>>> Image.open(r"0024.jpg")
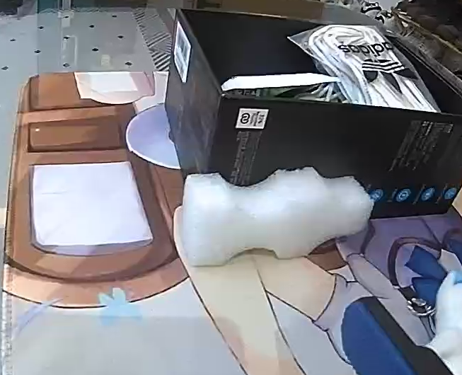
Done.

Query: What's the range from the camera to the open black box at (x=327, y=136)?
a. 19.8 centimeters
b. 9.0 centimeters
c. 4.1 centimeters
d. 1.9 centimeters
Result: a
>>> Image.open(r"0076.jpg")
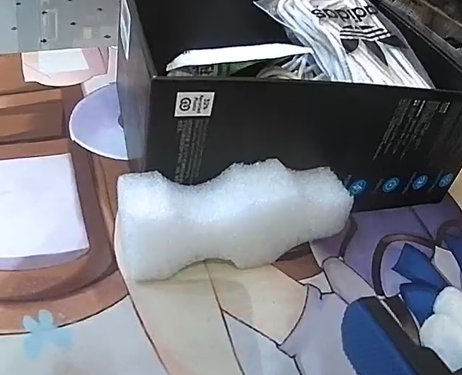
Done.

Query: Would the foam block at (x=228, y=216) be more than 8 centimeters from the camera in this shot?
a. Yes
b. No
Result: a
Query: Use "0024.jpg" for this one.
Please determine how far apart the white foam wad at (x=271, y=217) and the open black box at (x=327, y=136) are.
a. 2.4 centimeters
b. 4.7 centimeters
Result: b
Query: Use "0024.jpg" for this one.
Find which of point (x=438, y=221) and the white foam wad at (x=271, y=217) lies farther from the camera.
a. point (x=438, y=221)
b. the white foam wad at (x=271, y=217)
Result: a
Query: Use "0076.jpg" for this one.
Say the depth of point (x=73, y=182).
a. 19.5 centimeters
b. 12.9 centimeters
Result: a
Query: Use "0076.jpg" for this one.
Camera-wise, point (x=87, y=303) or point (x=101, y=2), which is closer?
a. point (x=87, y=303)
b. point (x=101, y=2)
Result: a
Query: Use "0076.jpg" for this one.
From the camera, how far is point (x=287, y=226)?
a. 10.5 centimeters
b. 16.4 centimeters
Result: b
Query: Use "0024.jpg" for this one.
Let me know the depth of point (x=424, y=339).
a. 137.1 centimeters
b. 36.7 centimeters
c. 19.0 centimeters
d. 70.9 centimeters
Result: c
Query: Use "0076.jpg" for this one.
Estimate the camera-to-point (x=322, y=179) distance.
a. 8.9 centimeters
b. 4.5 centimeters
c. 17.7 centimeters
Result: c
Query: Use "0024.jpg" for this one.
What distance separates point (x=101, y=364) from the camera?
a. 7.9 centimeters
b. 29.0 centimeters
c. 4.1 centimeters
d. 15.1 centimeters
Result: d
